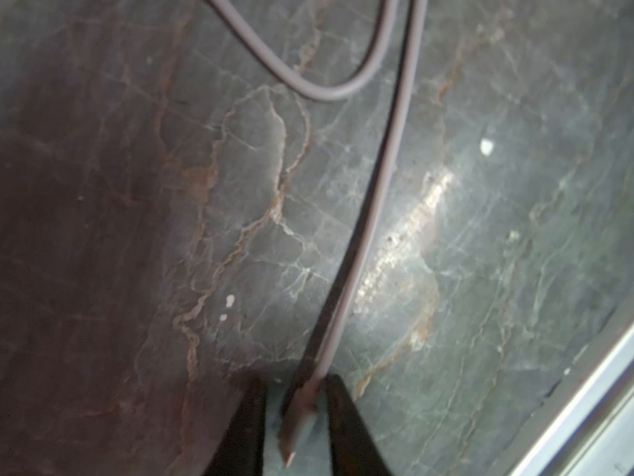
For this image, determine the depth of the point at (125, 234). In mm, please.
The depth is 86mm.
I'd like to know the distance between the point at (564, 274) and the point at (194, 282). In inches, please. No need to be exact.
Just about 5in.
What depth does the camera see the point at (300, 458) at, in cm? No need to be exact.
It's roughly 10cm from the lens.
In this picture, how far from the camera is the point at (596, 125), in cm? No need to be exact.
The depth is 10cm.
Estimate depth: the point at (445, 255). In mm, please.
Around 101mm.
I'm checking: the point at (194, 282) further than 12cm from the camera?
Nope.
